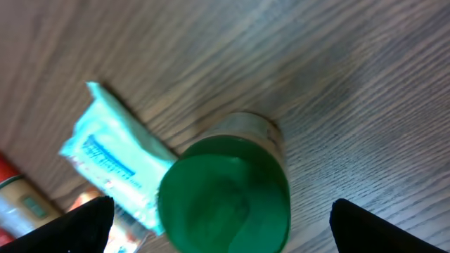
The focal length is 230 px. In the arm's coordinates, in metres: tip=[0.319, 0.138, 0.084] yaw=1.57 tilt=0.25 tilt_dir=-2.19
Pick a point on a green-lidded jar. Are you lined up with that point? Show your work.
Green-lidded jar: pixel (223, 202)
Spot straight below the gripper: (226, 196)
Error right in the image ~ -0.001 m
Error up in the image ~ -0.004 m
Image right, in the arm's axes = (cos(yaw), sin(yaw)) = (cos(1.57), sin(1.57)) = (0.001, 1.000)
Image up, in the arm's axes = (-sin(yaw), cos(yaw)) = (-1.000, 0.001)
Move = error right * image right + error up * image up = -0.001 * (0.001, 1.000) + (-0.004) * (-1.000, 0.001) = (0.004, -0.001) m
Goal = tip + move = (0.319, 0.138) + (0.004, -0.001) = (0.323, 0.137) m
Distance to move = sqrt(0.004**2 + (-0.001)**2) = 0.004 m
Lined up (within 0.02 m)? 0.004 < 0.02, so yes
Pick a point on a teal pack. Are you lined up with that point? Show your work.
Teal pack: pixel (114, 153)
Spot straight below the gripper: (226, 196)
Error right in the image ~ -0.105 m
Error up in the image ~ -0.015 m (measured in the arm's xy plane; from this camera angle, the point appears above the landing spot)
Image right, in the arm's axes = (cos(yaw), sin(yaw)) = (cos(1.57), sin(1.57)) = (0.001, 1.000)
Image up, in the arm's axes = (-sin(yaw), cos(yaw)) = (-1.000, 0.001)
Move = error right * image right + error up * image up = -0.105 * (0.001, 1.000) + (-0.015) * (-1.000, 0.001) = (0.015, -0.105) m
Goal = tip + move = (0.319, 0.138) + (0.015, -0.105) = (0.334, 0.033) m
Distance to move = sqrt(0.015**2 + (-0.105)**2) = 0.106 m
Lined up (within 0.02 m)? 0.106 >= 0.02, so no
